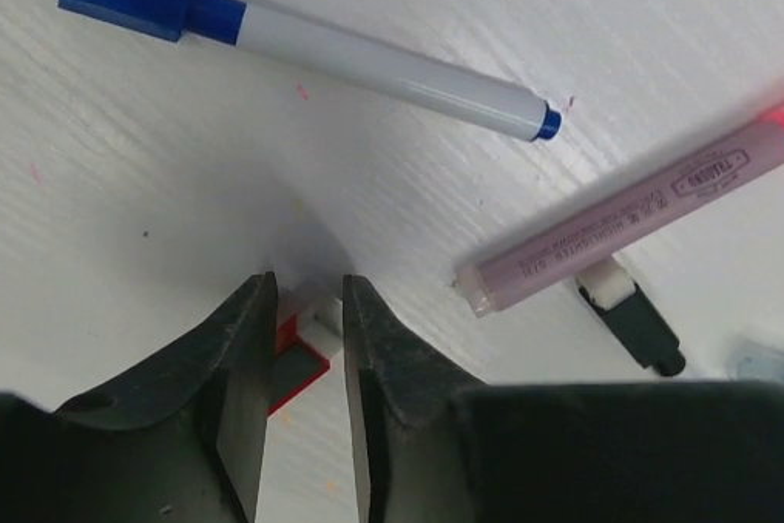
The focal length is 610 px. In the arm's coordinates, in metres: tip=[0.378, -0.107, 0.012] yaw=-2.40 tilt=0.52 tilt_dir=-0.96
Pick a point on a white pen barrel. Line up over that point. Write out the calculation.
White pen barrel: at (486, 102)
Where the gripper would land: (308, 285)
Offset right in the image ≈ 0.038 m
Offset up in the image ≈ 0.046 m
Image right, in the arm's axes = (cos(yaw), sin(yaw)) = (cos(-2.40), sin(-2.40)) = (-0.737, -0.675)
Image up, in the arm's axes = (-sin(yaw), cos(yaw)) = (0.675, -0.737)
Move = offset right × image right + offset up × image up = 0.038 × (-0.737, -0.675) + 0.046 × (0.675, -0.737) = (0.003, -0.060) m
New position = tip + move = (0.378, -0.107) + (0.003, -0.060) = (0.381, -0.167) m
Distance to move = √(0.003² + (-0.060)²) = 0.060 m
Lined up before the move (within 0.02 m)? 0.060 ≥ 0.02, so no
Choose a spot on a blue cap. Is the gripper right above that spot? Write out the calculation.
Blue cap: at (551, 119)
Where the gripper would land: (308, 285)
Offset right in the image ≈ 0.053 m
Offset up in the image ≈ 0.041 m
Image right, in the arm's axes = (cos(yaw), sin(yaw)) = (cos(-2.40), sin(-2.40)) = (-0.737, -0.675)
Image up, in the arm's axes = (-sin(yaw), cos(yaw)) = (0.675, -0.737)
Move = offset right × image right + offset up × image up = 0.053 × (-0.737, -0.675) + 0.041 × (0.675, -0.737) = (-0.011, -0.066) m
New position = tip + move = (0.378, -0.107) + (-0.011, -0.066) = (0.367, -0.173) m
Distance to move = √((-0.011)² + (-0.066)²) = 0.067 m
Lined up (within 0.02 m)? 0.067 ≥ 0.02, so no
